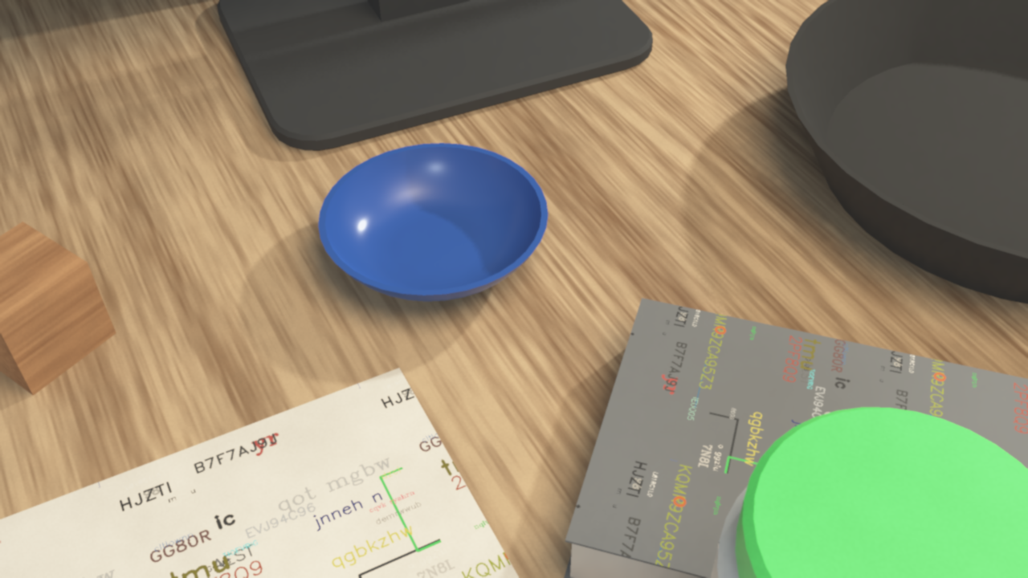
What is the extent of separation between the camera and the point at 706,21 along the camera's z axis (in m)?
0.63

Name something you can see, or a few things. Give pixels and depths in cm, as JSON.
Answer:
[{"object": "bowl", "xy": [433, 221], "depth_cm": 50.1}]

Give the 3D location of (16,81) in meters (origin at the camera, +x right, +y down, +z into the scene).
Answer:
(-0.275, -0.115, 0.593)

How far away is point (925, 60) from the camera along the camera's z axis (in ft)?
1.94

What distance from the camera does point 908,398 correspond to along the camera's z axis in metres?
0.40

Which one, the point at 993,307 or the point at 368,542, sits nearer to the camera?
the point at 368,542

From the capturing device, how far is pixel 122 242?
1.637 feet

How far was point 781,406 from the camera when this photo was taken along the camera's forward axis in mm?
394

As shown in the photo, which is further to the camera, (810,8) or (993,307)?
(810,8)

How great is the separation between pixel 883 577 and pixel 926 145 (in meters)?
0.38

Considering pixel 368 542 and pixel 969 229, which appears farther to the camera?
pixel 969 229

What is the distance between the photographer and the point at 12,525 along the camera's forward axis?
392 millimetres

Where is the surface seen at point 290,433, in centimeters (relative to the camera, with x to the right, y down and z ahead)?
(-8.8, 5.7, 42.0)

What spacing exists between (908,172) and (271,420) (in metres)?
0.32

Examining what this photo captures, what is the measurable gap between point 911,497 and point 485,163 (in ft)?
1.03

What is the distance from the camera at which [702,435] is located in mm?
385

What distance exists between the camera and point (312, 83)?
0.57 m

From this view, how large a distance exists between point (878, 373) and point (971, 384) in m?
0.03
